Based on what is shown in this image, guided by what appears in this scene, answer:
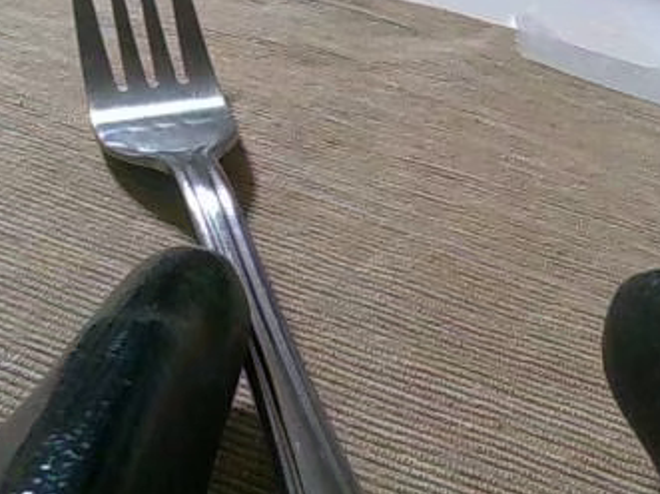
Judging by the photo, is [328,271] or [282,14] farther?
[282,14]

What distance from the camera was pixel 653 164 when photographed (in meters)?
0.163

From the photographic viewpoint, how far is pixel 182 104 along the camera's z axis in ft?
0.510

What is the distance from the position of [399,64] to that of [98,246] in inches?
3.48

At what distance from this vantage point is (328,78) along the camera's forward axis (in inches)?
6.92

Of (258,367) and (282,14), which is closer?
(258,367)

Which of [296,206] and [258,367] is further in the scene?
[296,206]

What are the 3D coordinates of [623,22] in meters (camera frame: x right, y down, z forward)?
(0.083, -0.064, 0.220)

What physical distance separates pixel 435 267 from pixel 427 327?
0.014 meters

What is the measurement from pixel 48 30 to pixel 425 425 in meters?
0.127

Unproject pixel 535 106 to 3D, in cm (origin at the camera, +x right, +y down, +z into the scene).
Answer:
(4.6, -3.2, 17.6)

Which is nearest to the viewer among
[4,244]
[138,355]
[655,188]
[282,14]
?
[138,355]

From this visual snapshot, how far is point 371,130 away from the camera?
0.162 meters

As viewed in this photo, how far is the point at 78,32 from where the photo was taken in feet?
0.585

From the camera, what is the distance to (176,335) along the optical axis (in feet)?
0.260

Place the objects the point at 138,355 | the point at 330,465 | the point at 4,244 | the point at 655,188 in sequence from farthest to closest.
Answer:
the point at 655,188 → the point at 4,244 → the point at 330,465 → the point at 138,355

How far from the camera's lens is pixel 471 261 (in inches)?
5.26

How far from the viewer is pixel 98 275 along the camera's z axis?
4.83 inches

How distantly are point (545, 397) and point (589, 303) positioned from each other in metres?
0.023

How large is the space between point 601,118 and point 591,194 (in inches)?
1.23

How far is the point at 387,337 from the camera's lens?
11.9cm

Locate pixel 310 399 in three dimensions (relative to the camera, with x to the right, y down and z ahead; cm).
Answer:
(-0.3, 2.0, 10.7)

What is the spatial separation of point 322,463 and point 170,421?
31 millimetres
